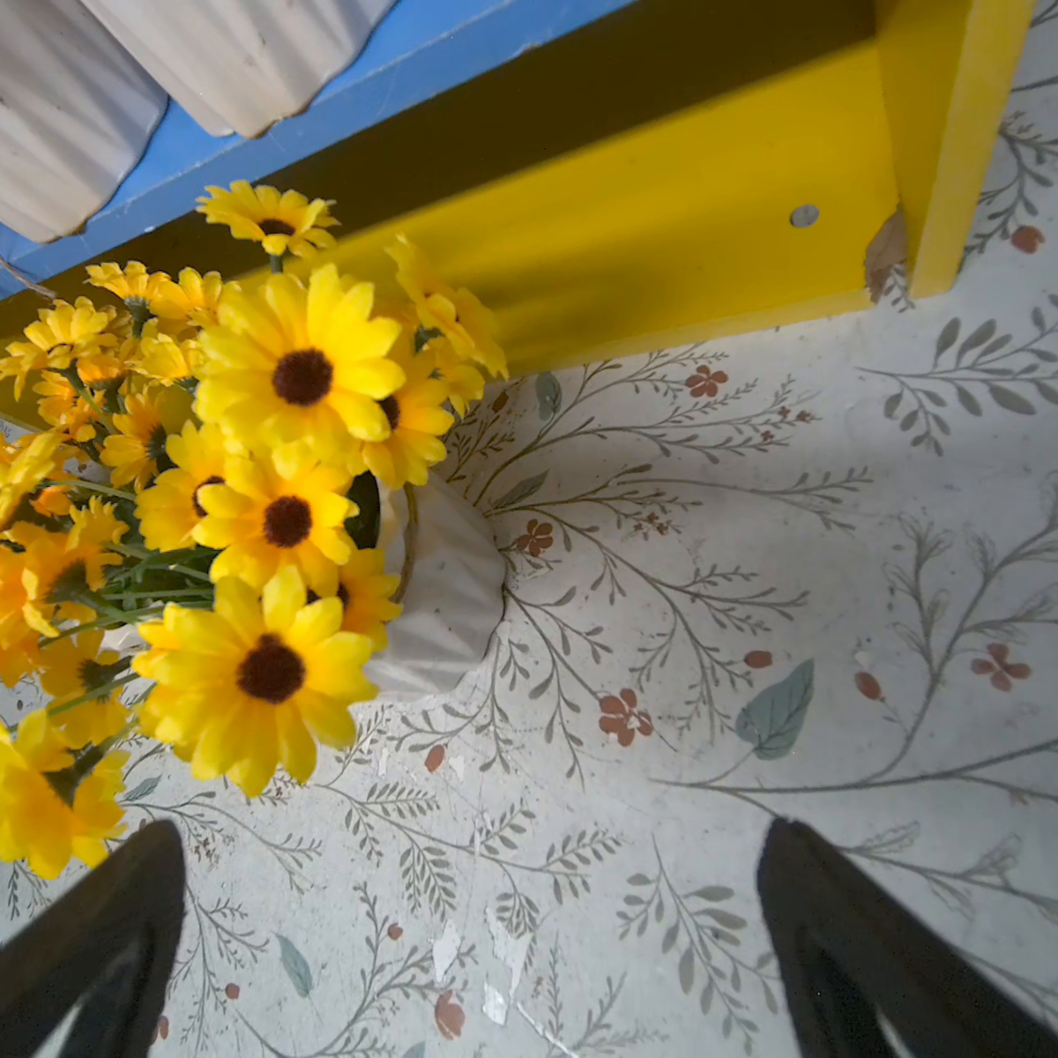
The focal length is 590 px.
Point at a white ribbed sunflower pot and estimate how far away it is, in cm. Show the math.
Location: (451, 604)
Edge pixels: (429, 695), (449, 487)
Size in pixels = √((449 − 429)² + (695 − 487)²) = 209 px
Physical size ≈ 7.7 cm
Distance from the camera = focal length × physical size / size in pixels = 590 × 7.7 / 209 = 21.7 cm
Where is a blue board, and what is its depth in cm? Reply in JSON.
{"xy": [440, 41], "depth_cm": 14.9}
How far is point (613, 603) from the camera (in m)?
0.231
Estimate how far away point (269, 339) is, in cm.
11.7
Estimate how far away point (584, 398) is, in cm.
26.6
